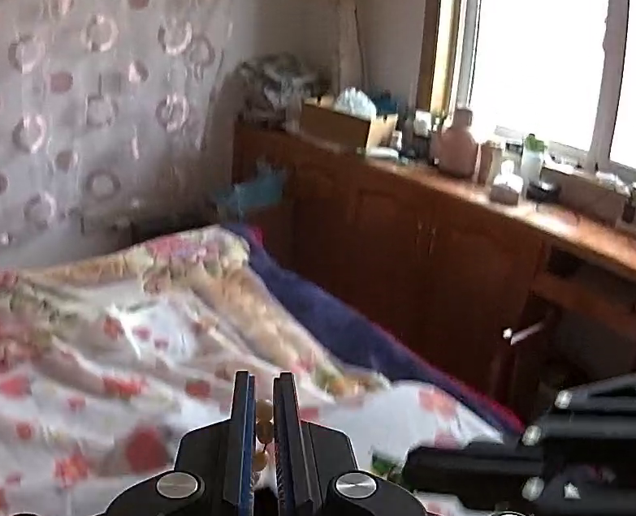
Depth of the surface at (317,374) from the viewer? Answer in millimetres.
approximately 995 millimetres
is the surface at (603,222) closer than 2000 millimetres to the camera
yes
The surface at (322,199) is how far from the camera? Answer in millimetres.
approximately 1938 millimetres
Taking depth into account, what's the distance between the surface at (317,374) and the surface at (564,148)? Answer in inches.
approximately 52.5 inches
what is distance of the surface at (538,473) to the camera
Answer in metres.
approximately 0.153 metres
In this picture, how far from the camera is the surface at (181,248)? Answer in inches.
approximately 54.6 inches
